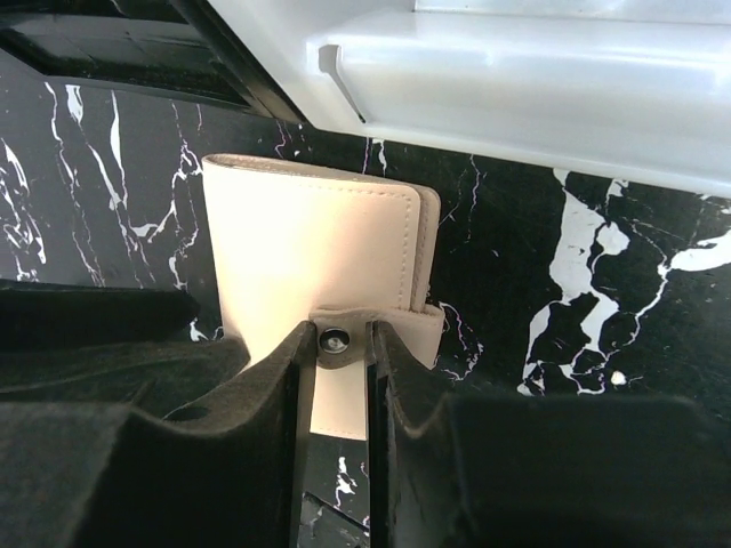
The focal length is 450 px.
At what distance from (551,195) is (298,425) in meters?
0.089

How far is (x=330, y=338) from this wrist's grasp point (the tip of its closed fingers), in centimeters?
0.6

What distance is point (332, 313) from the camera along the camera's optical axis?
149 mm

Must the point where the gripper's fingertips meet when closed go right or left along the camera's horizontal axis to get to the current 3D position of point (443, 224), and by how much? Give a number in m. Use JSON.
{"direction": "right", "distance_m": 0.032}

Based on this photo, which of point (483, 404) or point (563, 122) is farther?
point (563, 122)

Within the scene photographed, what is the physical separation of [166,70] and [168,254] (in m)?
0.116

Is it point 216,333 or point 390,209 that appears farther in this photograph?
point 216,333

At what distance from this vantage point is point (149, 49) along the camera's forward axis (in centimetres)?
11.1

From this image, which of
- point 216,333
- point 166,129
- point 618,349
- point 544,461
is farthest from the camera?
point 216,333

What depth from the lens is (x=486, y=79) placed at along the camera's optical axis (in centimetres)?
7.4

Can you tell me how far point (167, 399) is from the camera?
0.151 metres

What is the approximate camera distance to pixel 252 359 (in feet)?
0.579

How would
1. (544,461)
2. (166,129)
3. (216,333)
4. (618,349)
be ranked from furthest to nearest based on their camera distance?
(216,333), (166,129), (618,349), (544,461)

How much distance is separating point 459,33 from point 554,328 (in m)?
0.091

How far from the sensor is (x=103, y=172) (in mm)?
215

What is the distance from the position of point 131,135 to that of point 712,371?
0.224m

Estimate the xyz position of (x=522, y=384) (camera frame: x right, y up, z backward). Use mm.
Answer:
(52, -35, -148)

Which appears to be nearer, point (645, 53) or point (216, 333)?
point (645, 53)

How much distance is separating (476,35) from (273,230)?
0.306 feet

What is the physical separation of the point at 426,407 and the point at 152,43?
0.344 ft

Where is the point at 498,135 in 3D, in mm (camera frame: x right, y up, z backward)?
(25, 27, -84)

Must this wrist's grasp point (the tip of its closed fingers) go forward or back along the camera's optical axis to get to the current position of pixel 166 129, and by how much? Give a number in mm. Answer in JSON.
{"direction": "forward", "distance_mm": 31}

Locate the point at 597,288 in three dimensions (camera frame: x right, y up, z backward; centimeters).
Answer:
(6.4, -0.3, -12.3)

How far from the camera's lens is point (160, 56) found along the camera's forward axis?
112mm

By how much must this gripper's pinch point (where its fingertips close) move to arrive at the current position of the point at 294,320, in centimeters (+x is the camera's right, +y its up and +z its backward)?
(-1.8, 0.2, -1.0)

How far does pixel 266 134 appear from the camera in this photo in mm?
157

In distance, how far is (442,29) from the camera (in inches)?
3.04
